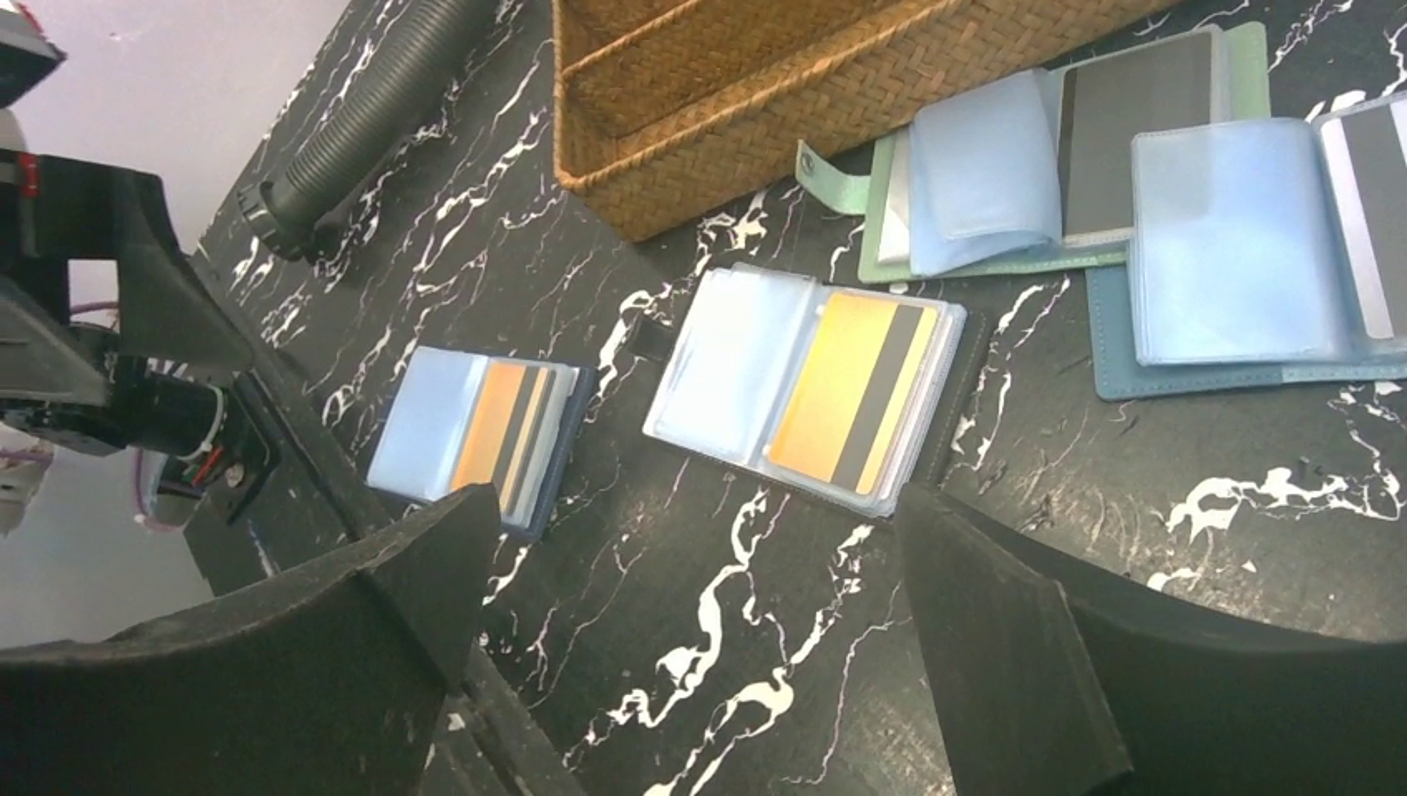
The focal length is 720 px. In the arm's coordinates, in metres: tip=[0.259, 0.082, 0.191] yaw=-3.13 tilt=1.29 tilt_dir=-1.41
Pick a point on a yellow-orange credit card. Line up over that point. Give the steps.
Yellow-orange credit card: pixel (842, 415)
Going straight down, the gripper lands at: (904, 591)
Error right in the image ~ -0.015 m
Error up in the image ~ 0.075 m
Image right, in the arm's axes = (cos(yaw), sin(yaw)) = (cos(-3.13), sin(-3.13)) = (-1.000, -0.012)
Image up, in the arm's axes = (-sin(yaw), cos(yaw)) = (0.012, -1.000)
Move = error right * image right + error up * image up = -0.015 * (-1.000, -0.012) + 0.075 * (0.012, -1.000) = (0.016, -0.075) m
Goal = tip + move = (0.259, 0.082) + (0.016, -0.075) = (0.275, 0.007) m
Length of the move = sqrt(0.016**2 + (-0.075)**2) = 0.077 m
Already lined up (within 0.02 m)? 0.077 >= 0.02, so no
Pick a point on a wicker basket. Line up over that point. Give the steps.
Wicker basket: pixel (701, 82)
Going straight down, the gripper lands at: (904, 591)
Error right in the image ~ -0.080 m
Error up in the image ~ 0.295 m
Image right, in the arm's axes = (cos(yaw), sin(yaw)) = (cos(-3.13), sin(-3.13)) = (-1.000, -0.012)
Image up, in the arm's axes = (-sin(yaw), cos(yaw)) = (0.012, -1.000)
Move = error right * image right + error up * image up = -0.080 * (-1.000, -0.012) + 0.295 * (0.012, -1.000) = (0.084, -0.294) m
Goal = tip + move = (0.259, 0.082) + (0.084, -0.294) = (0.343, -0.212) m
Length of the move = sqrt(0.084**2 + (-0.294)**2) = 0.306 m
Already lined up (within 0.02 m)? 0.306 >= 0.02, so no
